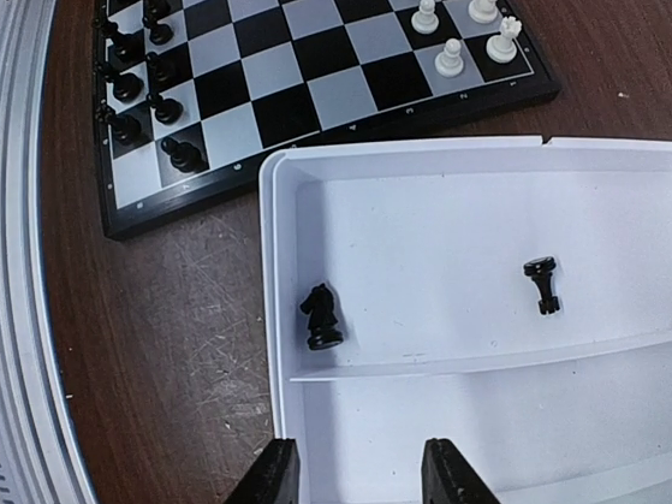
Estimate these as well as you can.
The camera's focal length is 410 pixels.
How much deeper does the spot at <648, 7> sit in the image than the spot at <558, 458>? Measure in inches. ~1.1 in
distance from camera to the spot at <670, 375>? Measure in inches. ~7.1 in
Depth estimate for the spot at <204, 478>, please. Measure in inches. ~8.2 in
